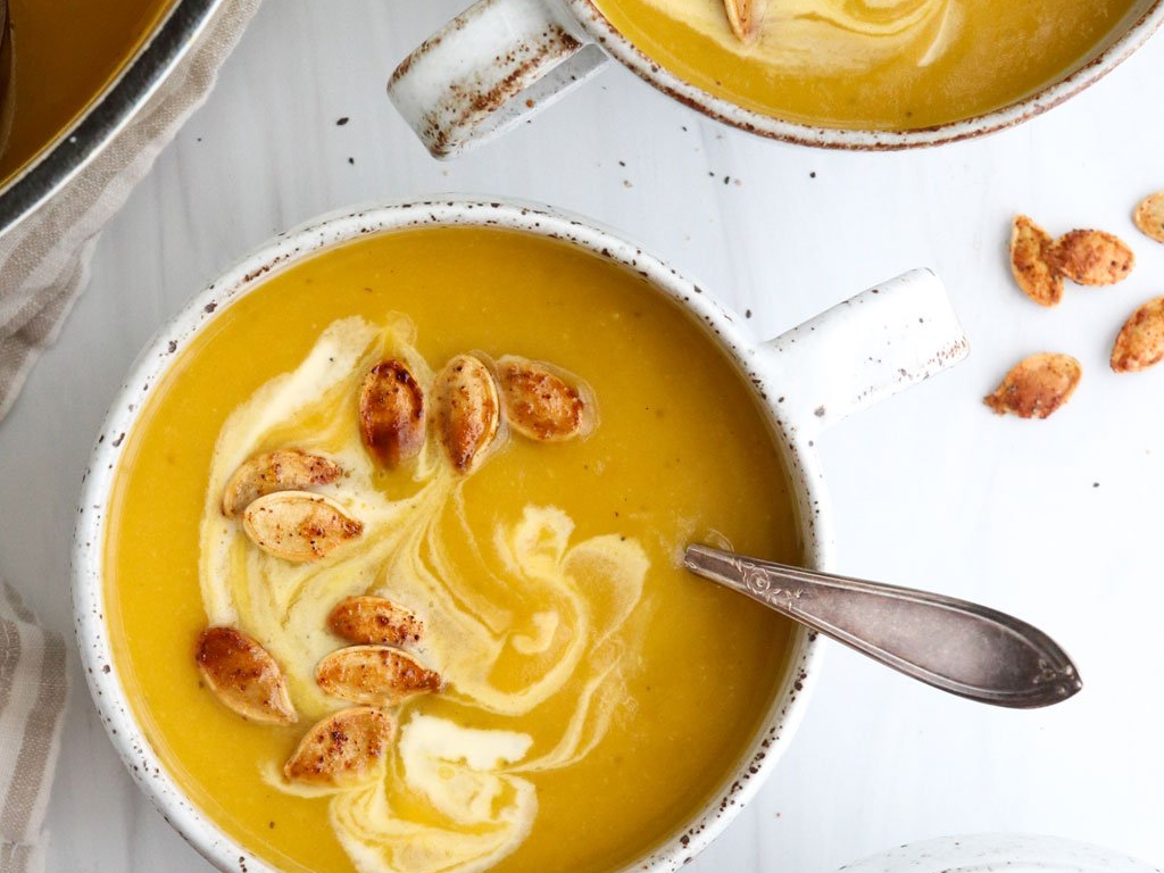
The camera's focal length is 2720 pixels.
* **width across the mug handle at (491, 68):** 0.7 in
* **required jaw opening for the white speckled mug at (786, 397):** 4.4 in
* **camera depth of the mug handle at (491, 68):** 16.7 in
